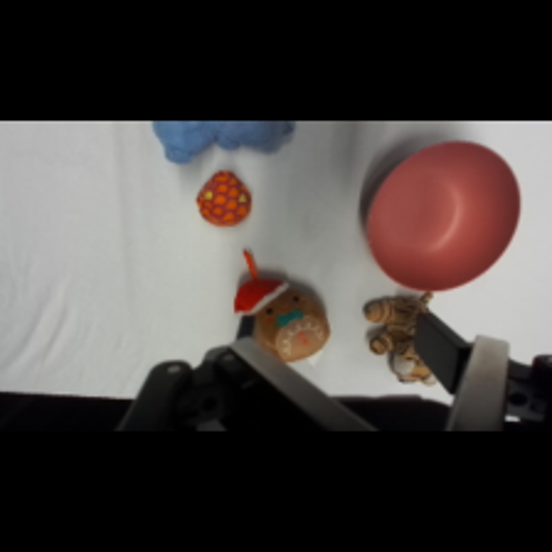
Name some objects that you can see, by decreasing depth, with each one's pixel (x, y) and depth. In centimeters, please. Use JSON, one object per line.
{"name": "red bowl", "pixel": [447, 213], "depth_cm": 39.1}
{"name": "gingerbread plush toy", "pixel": [289, 321], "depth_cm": 37.4}
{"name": "orange patterned plush toy", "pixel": [225, 200], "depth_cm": 34.9}

